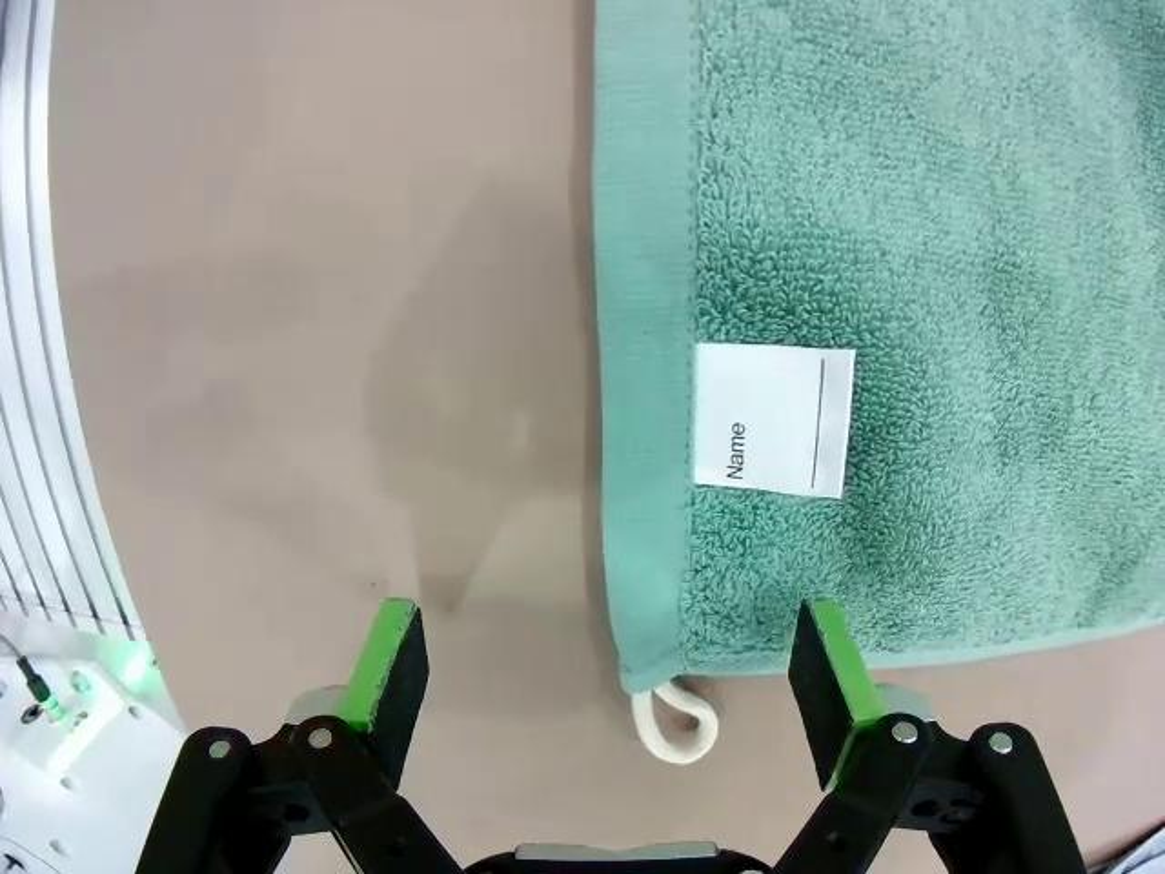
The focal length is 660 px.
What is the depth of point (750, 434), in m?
0.134
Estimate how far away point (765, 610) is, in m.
0.150
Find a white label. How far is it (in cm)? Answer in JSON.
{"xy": [776, 419], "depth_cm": 13.2}
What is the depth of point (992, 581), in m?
0.149
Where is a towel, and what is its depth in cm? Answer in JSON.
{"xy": [911, 274], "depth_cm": 12.0}
